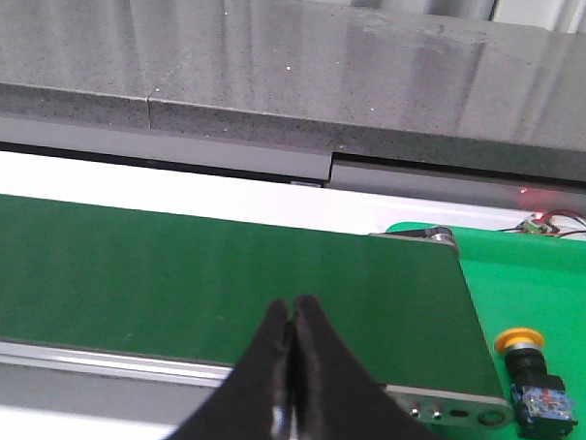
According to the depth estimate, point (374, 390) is 75 millimeters from the camera.
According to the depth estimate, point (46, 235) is 380 millimeters from the camera.
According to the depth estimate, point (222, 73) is 626 millimeters from the camera.
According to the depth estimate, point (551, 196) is 599 millimeters from the camera.
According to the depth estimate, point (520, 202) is 607 millimeters from the camera.
